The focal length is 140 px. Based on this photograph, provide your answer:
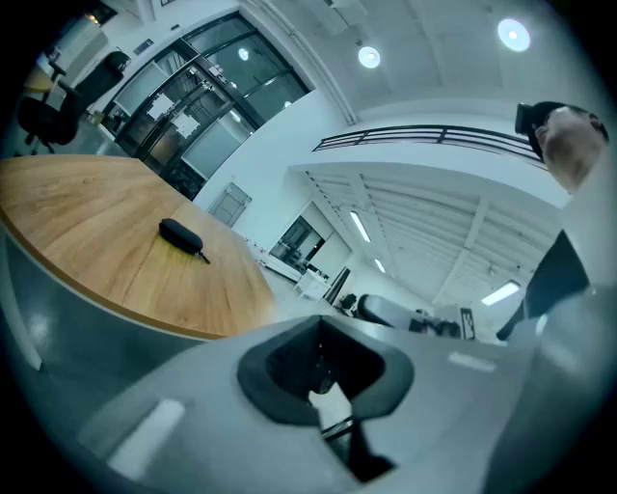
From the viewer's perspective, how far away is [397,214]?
7.982 ft

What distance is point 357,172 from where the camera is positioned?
1950 mm

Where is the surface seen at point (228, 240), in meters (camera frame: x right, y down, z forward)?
(-0.504, -0.021, 0.784)

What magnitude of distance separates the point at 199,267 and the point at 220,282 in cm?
8.1

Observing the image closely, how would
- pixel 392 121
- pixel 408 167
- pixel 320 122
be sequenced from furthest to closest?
pixel 320 122
pixel 392 121
pixel 408 167

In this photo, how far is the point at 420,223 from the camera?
213.4cm

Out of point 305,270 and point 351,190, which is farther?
point 305,270

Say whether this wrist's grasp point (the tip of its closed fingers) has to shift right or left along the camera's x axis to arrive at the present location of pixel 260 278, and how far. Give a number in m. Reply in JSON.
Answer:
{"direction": "left", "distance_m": 0.266}

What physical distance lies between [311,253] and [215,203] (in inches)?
138.95

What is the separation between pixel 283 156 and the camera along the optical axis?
3172mm

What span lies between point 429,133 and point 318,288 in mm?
4362

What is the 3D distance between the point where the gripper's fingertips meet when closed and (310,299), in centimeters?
453.4

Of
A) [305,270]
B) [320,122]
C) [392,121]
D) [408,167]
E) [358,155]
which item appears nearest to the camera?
[408,167]

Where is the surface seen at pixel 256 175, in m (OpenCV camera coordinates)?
(-1.321, -1.593, 3.028)

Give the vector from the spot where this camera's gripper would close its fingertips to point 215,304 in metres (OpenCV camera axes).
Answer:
(-0.258, 0.099, 0.201)

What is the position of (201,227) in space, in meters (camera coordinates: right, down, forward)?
(-0.567, -0.085, 0.617)

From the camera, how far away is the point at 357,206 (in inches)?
130.03

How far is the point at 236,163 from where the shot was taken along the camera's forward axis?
2717mm

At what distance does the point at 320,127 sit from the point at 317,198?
1.971 m

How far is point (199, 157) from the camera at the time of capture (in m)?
2.451

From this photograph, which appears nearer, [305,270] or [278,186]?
[278,186]

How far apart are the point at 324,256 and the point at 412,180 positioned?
4161mm

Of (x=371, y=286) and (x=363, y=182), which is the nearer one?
(x=363, y=182)

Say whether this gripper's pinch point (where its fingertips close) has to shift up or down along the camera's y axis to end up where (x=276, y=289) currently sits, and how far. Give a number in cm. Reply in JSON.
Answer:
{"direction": "down", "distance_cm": 106.2}

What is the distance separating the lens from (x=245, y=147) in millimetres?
2667

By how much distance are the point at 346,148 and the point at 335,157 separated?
264 mm

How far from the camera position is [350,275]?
5.894m
